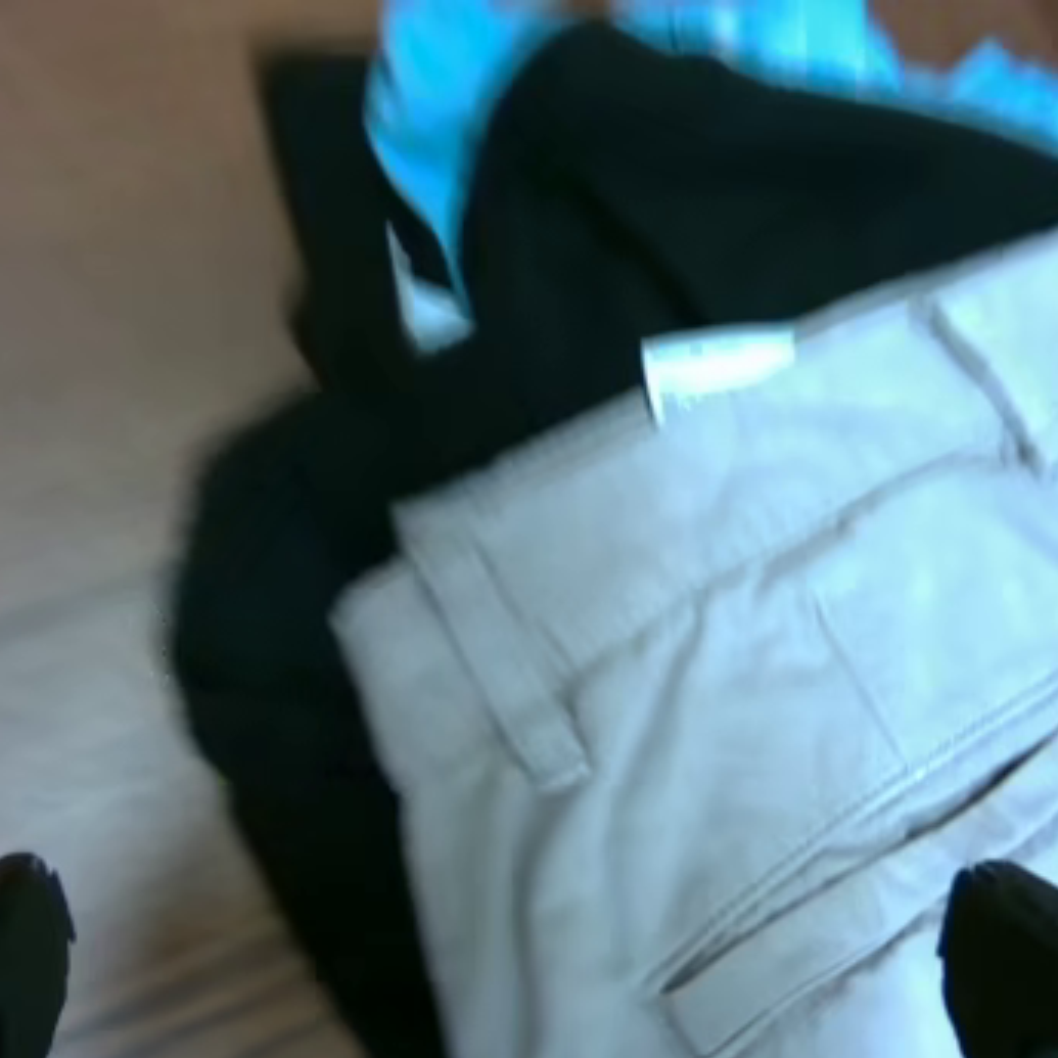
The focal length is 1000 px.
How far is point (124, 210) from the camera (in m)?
0.231
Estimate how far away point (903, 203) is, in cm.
22.6
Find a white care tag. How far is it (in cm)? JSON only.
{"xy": [706, 363], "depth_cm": 21.0}
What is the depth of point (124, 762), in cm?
20.3
